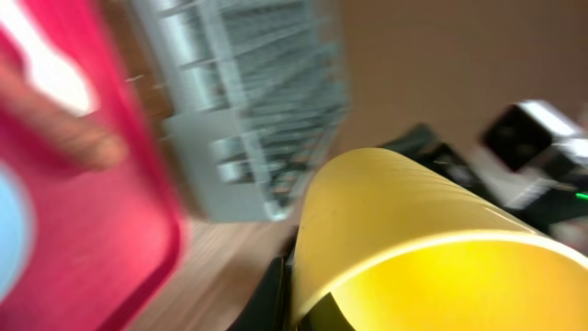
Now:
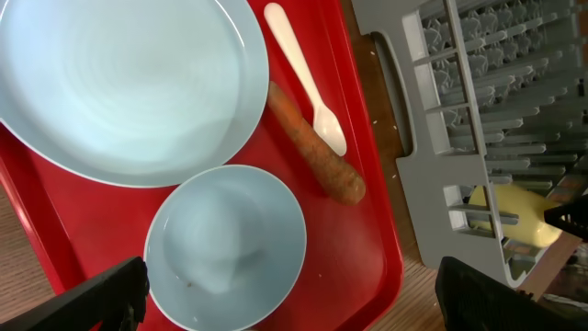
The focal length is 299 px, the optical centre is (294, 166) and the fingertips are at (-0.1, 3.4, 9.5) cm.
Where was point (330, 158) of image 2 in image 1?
[61, 116]
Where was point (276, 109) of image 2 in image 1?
out of view
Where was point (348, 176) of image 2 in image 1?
[94, 138]
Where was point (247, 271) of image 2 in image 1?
out of view
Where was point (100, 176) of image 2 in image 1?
out of view
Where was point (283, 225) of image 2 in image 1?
out of view
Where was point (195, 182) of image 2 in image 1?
out of view
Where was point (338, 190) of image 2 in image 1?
[79, 155]
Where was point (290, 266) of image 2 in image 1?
out of view
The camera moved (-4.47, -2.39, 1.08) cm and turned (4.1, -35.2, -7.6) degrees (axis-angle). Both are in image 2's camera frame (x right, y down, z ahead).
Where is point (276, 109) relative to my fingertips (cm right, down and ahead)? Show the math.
Match in image 1: out of view, so can't triangulate
Estimated depth ~ 26.4 cm
Right of the camera = (x - centre x) * depth / focal length = (276 - 294) * 26.4 / 299 = -1.6 cm
Down from the camera = (y - centre y) * depth / focal length = (109 - 166) * 26.4 / 299 = -5.0 cm
Offset = (right, down, depth) - fingertips = (-1.6, -5.0, 26.4) - (-0.1, 3.4, 9.5) = (-1.5, -8.4, 16.9) cm
Between the fingers? no
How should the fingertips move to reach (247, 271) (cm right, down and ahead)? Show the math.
Match in image 1: out of view, so can't triangulate
Estimated depth ~ 25.7 cm
Right of the camera = (x - centre x) * depth / focal length = (247 - 294) * 25.7 / 299 = -4.0 cm
Down from the camera = (y - centre y) * depth / focal length = (271 - 166) * 25.7 / 299 = 9.0 cm
Offset = (right, down, depth) - fingertips = (-4.0, 9.0, 25.7) - (-0.1, 3.4, 9.5) = (-3.9, 5.6, 16.2) cm
Between the fingers? no
